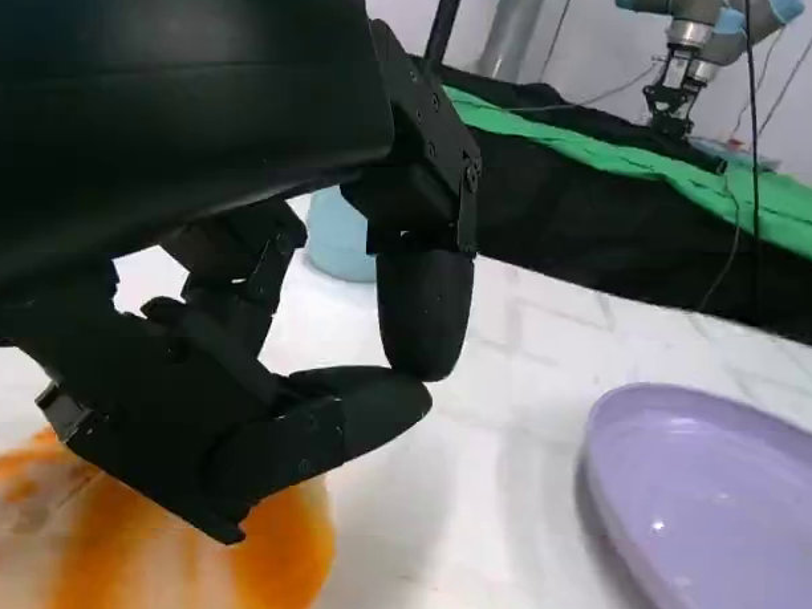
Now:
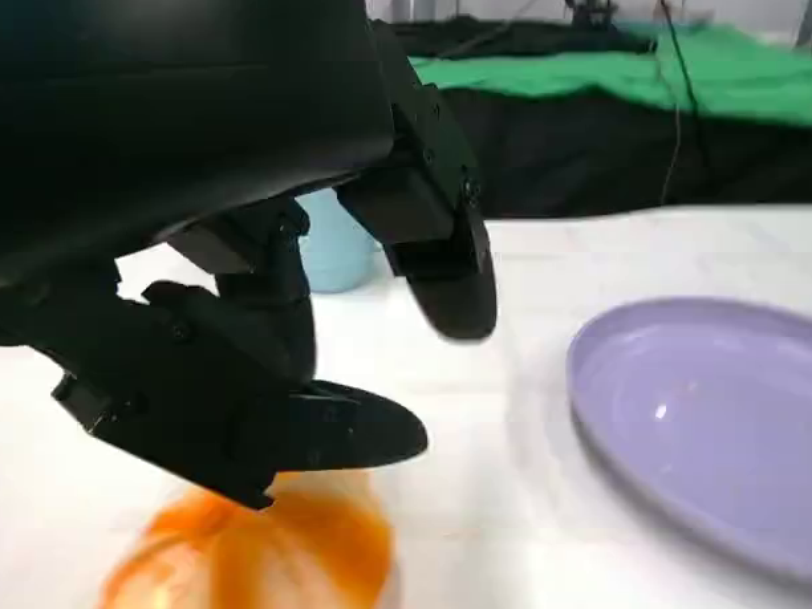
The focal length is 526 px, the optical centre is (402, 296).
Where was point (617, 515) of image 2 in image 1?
out of view
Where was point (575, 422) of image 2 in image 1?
[579, 488]
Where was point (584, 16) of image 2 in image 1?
[659, 123]
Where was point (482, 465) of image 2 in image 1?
[459, 503]
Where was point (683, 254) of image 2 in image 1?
[722, 361]
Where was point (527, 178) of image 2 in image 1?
[568, 248]
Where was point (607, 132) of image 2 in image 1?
[662, 226]
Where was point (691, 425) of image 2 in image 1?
[715, 538]
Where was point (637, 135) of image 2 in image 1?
[691, 240]
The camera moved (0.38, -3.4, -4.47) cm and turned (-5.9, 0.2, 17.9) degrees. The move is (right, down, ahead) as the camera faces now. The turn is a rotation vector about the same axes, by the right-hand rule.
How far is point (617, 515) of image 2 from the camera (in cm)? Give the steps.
Same point in image 1: out of view, so can't triangulate
Estimated depth ≈ 23.6 cm
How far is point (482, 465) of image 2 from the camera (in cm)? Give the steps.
Same point in image 1: (459, 503)
Lens distortion: small
Without the rotation = (459, 503) rotated by (5.9, -0.2, -17.9) degrees = (506, 417)
Parallax in y = 417 − 465 = -48 px
Pixels from centre = 417 − 296 = 121 px
Depth = (focal length × move down − pixels from centre × move ahead) ÷ parallax = (526 × (-3.4) − 121 × (-4.47)) ÷ (-48) = (-1788.4 − (-540.87)) ÷ (-48) = -1247.53 ÷ (-48) = 26.0 cm
